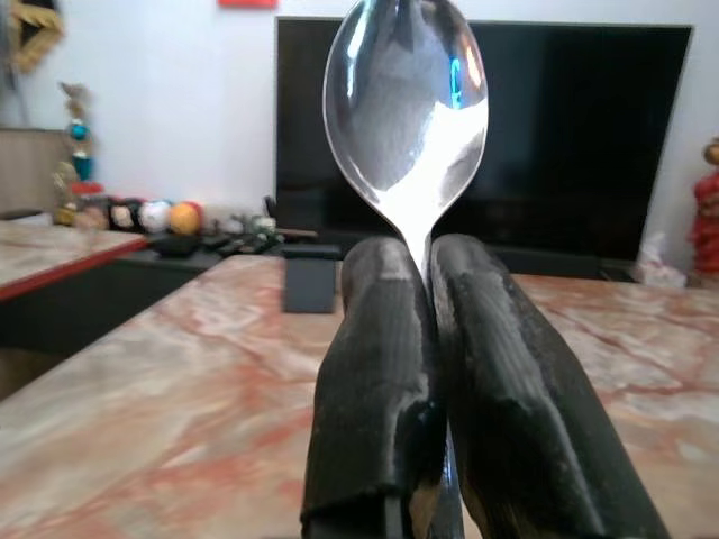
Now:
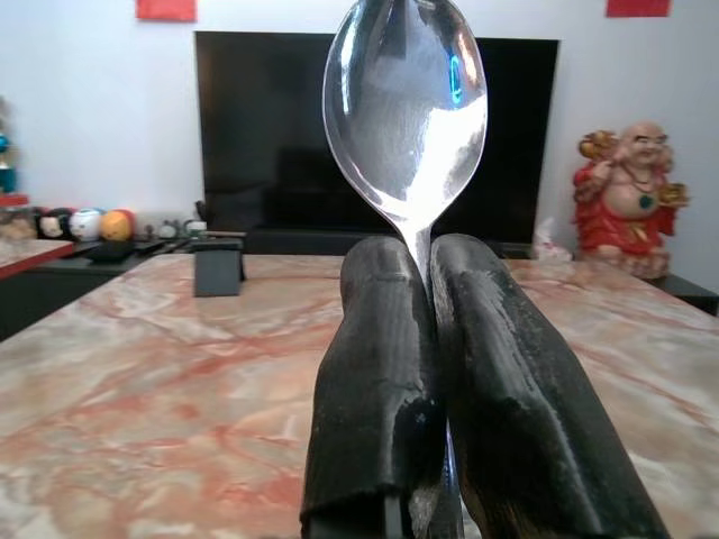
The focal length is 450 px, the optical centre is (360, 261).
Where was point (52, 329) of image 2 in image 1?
[126, 345]
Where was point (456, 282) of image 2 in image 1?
on the gripper
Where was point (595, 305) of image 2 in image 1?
out of view
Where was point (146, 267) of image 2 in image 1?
[223, 270]
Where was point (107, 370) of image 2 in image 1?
[191, 410]
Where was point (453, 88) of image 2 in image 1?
moved
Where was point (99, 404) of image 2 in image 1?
[185, 466]
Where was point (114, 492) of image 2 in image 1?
out of view
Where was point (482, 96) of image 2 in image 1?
moved
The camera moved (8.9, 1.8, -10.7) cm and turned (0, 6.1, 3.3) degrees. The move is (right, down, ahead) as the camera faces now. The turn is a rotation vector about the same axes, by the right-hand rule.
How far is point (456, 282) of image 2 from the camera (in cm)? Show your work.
Match in image 1: it moves with the camera, so can't triangulate
Estimated depth: about 7.7 cm
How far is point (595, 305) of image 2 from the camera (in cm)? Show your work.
Match in image 1: out of view, so can't triangulate
Estimated depth: about 64.1 cm
